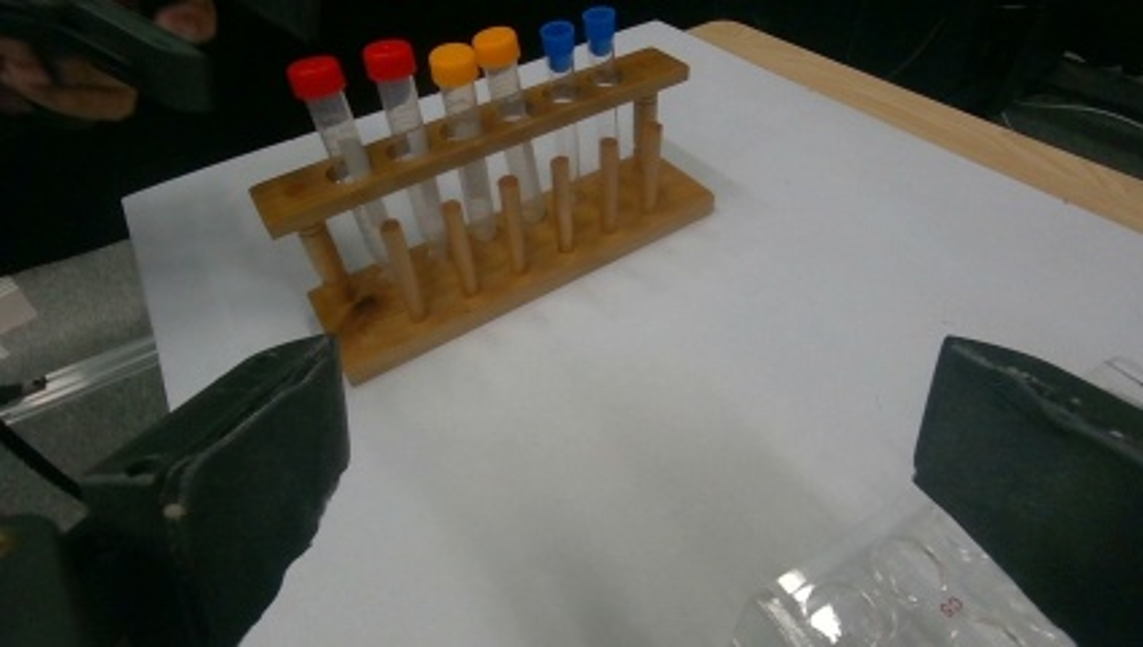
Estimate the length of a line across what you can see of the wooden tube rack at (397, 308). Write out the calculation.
Actual size: about 19.3 cm
Opposite edges: (321, 277), (656, 121)
Size in the image = sqrt((656 - 321)^2 + (277 - 121)^2) = 370 px
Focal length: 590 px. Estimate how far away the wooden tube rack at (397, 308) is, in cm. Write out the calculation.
Depth = focal length * actual size / size in the image = 590 * 19.3 / 370 = 30.8 cm
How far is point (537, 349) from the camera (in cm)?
30.5
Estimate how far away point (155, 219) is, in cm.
40.3
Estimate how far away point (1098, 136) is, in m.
1.482
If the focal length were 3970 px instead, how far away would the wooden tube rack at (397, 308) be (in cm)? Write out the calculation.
Depth = focal length * actual size / size in the image = 3970 * 19.3 / 370 = 207.1 cm
